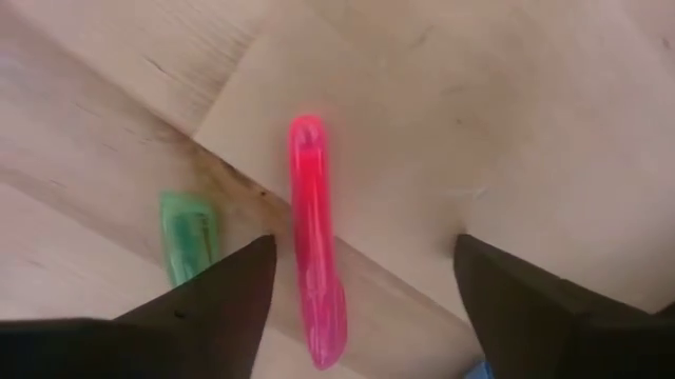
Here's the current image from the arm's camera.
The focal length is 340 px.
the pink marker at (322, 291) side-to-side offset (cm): left 1.4
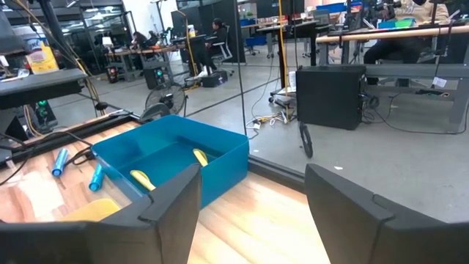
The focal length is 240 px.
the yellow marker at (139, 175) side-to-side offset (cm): left 17.7
